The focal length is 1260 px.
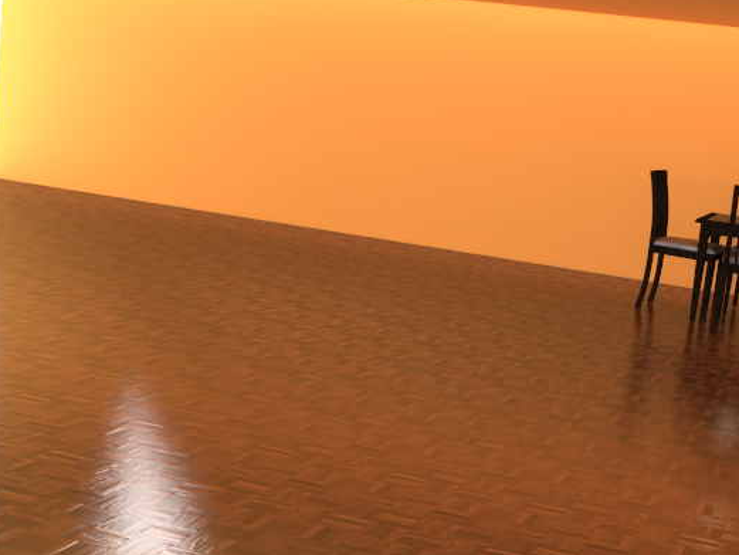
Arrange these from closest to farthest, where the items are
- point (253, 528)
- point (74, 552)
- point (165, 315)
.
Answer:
1. point (74, 552)
2. point (253, 528)
3. point (165, 315)

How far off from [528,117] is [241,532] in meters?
5.98

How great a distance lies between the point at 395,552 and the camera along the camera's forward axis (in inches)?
119

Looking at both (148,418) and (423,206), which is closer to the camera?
(148,418)

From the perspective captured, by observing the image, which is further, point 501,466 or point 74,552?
point 501,466

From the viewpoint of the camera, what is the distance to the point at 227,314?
574 cm

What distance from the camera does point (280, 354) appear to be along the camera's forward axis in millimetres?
5041

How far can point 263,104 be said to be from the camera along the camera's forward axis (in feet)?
30.8

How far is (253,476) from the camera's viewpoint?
350 centimetres

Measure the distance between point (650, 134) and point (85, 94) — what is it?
439cm

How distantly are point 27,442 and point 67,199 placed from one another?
6.02 metres

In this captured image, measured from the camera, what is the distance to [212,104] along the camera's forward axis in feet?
31.3

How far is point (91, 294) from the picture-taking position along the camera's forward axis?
5871 mm

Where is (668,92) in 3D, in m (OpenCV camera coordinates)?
(1.99, -1.23, 8.24)

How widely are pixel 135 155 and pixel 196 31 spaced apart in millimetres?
1068

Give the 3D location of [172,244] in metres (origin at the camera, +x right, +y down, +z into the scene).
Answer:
(-1.18, -0.20, 7.71)

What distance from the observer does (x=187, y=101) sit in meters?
9.60

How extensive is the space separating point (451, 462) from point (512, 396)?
3.16 feet

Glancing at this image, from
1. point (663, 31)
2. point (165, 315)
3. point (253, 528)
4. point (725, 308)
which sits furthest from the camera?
point (663, 31)

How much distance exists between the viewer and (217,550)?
2.95 metres

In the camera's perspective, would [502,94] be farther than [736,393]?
Yes

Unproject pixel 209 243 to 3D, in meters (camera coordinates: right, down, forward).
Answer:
(-0.99, -0.21, 7.94)

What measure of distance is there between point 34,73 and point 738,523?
310 inches
